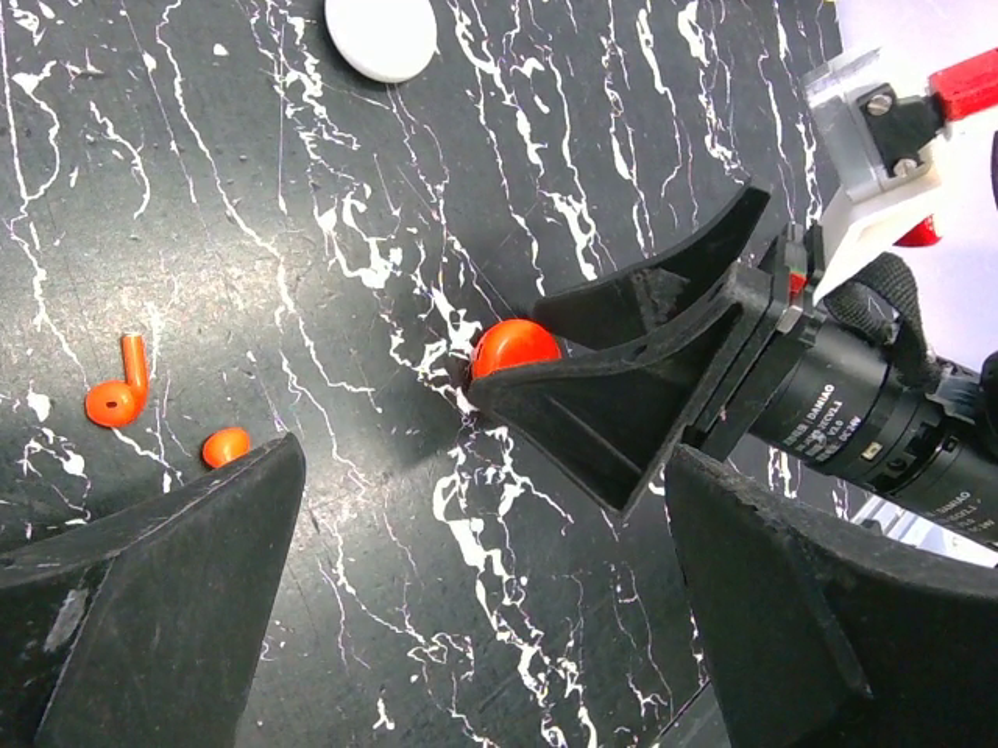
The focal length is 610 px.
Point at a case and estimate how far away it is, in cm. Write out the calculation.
Pixel: (512, 346)
Endpoints: (471, 357), (550, 333)
Span in the image = sqrt((550 - 471)**2 + (357 - 333)**2) = 83 px
True span ~ 4.2 cm
Distance from the camera = focal length * true span / span in the image = 610 * 4.2 / 83 = 30.9 cm
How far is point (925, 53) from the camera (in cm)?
53.8
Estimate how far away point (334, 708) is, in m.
0.252
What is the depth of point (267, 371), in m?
0.241
